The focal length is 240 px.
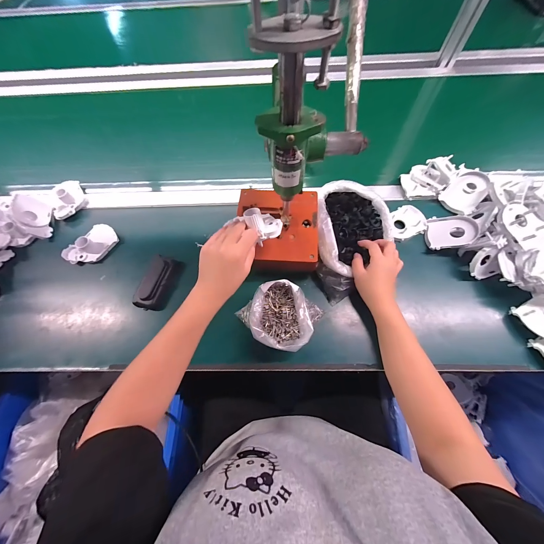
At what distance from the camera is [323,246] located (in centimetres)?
43.8

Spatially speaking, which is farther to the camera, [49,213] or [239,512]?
[49,213]

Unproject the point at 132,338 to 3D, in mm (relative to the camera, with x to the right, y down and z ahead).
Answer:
(-253, 121, 438)

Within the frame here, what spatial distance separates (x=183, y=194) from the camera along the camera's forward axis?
56.0 cm

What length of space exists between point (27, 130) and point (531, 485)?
2.131m

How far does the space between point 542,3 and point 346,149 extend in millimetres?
1072

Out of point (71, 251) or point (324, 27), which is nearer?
point (324, 27)

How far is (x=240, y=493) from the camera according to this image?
0.765 feet

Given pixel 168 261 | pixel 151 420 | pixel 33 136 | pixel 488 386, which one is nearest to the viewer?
pixel 151 420

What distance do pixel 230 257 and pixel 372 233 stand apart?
311 mm

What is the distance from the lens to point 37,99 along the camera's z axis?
3.502ft

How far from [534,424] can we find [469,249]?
1.600 ft

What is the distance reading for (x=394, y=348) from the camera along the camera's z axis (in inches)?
15.08

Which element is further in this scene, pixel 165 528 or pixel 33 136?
pixel 33 136

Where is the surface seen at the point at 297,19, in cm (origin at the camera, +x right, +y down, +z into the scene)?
(1.9, -19.3, 18.5)

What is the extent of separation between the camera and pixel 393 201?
1.724 feet

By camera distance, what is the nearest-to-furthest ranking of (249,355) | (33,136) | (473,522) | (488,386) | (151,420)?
(473,522), (151,420), (249,355), (488,386), (33,136)

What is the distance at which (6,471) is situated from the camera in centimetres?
51.6

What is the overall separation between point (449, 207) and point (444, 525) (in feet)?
1.692

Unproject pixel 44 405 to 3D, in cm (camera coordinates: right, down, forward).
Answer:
(-52.3, 30.7, 55.5)

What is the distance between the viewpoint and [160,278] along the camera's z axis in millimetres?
465

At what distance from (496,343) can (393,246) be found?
0.761 feet

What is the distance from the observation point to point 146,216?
1.733 feet
